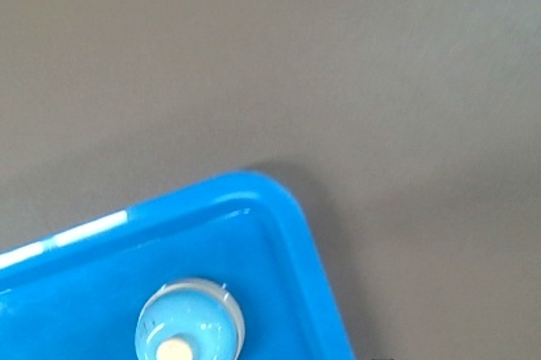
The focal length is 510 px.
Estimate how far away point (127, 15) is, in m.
0.31
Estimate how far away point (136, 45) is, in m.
0.31
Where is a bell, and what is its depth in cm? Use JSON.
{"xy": [188, 336], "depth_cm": 28.2}
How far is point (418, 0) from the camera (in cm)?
28.9
